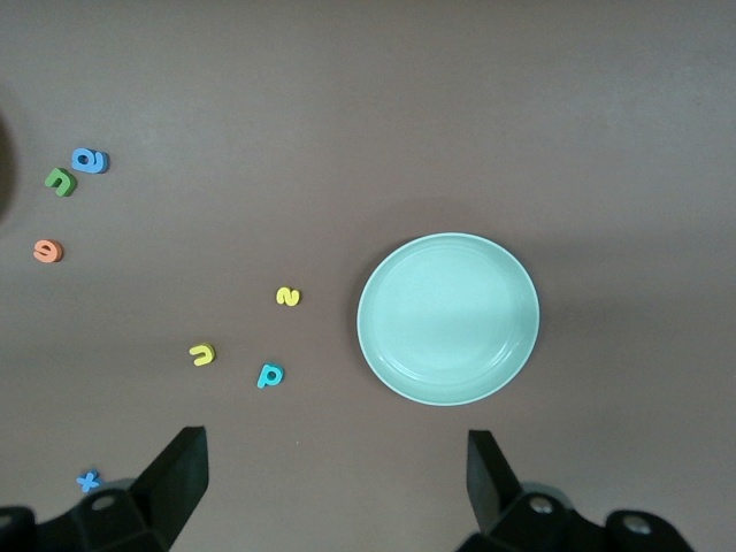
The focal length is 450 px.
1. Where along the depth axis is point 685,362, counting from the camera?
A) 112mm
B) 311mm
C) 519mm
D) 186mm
C
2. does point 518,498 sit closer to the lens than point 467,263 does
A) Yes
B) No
A
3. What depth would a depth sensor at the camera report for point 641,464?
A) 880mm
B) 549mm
B
